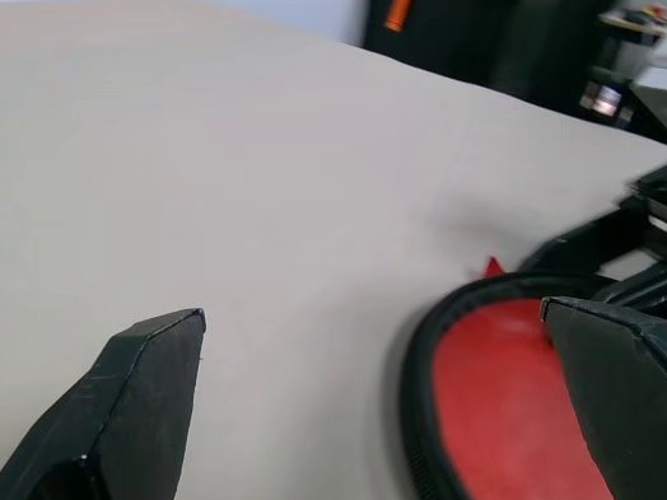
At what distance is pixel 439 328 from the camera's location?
20.1cm

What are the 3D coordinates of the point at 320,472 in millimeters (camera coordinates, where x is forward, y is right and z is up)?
(163, -4, -74)

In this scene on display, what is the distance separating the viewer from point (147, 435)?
0.071 metres

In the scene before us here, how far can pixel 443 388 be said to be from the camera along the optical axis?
0.183 m

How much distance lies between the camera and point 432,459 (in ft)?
0.494

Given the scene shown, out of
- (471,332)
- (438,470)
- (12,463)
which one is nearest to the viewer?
(12,463)

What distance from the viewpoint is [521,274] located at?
227 mm

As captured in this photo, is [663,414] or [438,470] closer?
[663,414]

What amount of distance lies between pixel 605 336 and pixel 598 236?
0.169 m

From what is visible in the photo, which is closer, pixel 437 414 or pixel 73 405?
pixel 73 405

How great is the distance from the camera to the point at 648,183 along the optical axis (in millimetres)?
199

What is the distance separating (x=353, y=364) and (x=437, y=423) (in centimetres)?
5.0

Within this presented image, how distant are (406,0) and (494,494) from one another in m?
1.192

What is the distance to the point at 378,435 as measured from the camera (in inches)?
7.03

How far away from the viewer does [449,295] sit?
0.216 metres

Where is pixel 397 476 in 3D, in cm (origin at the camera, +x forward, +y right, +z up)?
(16.8, 2.2, -7.7)

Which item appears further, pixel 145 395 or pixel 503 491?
pixel 503 491

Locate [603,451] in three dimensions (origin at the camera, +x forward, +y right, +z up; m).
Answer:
(0.083, 0.045, -0.034)

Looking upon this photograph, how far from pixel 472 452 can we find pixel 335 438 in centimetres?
4.7

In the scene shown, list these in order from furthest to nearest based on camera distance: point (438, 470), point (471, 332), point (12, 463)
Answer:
point (471, 332), point (438, 470), point (12, 463)

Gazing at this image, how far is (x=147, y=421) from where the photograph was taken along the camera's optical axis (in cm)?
7.1

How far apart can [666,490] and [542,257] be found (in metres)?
0.182

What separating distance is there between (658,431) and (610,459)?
15mm
